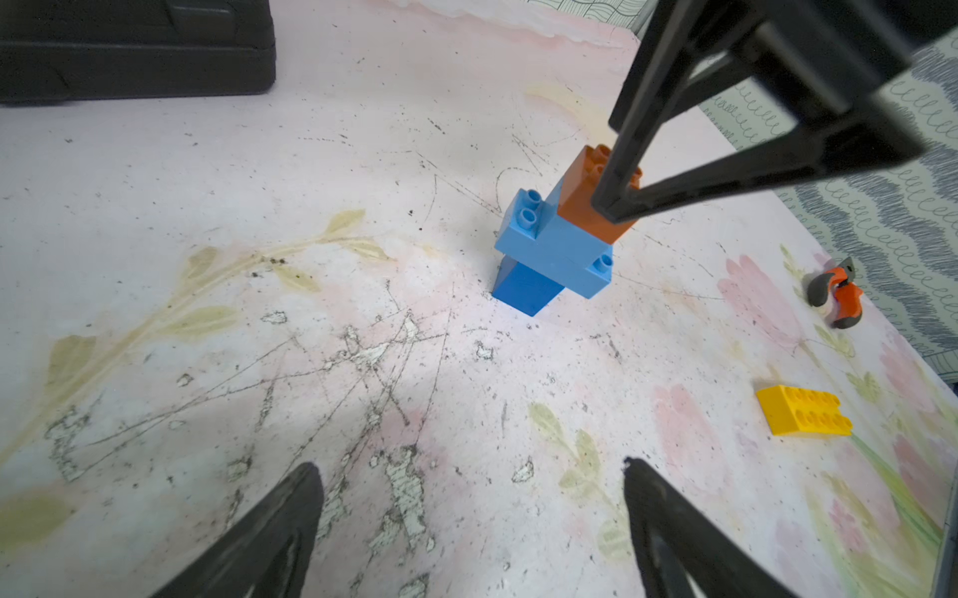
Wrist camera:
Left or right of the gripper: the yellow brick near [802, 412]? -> right
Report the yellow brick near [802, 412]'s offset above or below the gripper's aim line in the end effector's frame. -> 9.8cm down
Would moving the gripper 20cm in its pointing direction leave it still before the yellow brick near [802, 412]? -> no
